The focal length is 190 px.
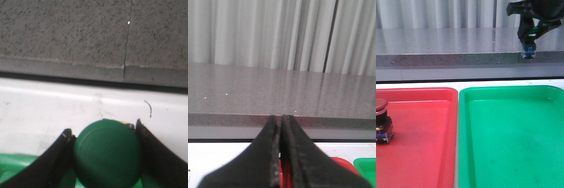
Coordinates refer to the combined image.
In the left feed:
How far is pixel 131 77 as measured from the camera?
237mm

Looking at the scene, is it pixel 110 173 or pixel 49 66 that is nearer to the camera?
pixel 110 173

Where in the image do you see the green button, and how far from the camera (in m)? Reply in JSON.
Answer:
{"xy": [108, 153], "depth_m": 0.093}

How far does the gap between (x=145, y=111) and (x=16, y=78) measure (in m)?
0.216

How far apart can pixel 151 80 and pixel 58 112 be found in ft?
0.483

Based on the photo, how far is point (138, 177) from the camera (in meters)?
0.091

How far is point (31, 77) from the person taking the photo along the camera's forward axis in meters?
0.326

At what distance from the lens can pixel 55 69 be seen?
0.796ft

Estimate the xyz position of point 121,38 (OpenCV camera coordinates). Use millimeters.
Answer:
(32, -64, 221)

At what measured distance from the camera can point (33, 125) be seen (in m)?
0.296

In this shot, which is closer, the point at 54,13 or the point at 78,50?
the point at 78,50

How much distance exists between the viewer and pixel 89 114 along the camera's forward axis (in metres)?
0.293

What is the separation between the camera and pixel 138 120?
0.271 meters

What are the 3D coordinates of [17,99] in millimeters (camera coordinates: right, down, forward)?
(-122, 9, 314)

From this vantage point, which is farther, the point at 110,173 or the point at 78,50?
the point at 78,50

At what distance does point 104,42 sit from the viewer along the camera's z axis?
0.727 ft

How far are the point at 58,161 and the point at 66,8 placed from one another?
0.701 ft

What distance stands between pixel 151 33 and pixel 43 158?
188mm
